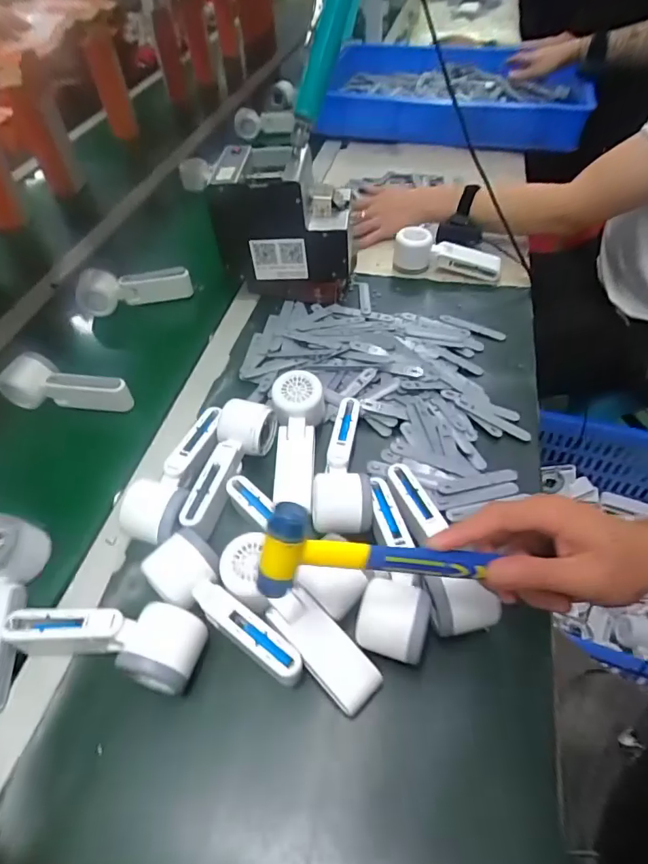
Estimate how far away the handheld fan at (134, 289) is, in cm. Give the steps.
Edges: (74, 293), (193, 291)
Actual size ≈ 18.1 cm
Size in the image = √((193 − 74)² + (293 − 291)²) = 119 px
Focal length ≈ 500 px
Distance = focal length × actual size ÷ size in the image = 500 × 18.1 ÷ 119 = 76.1 cm
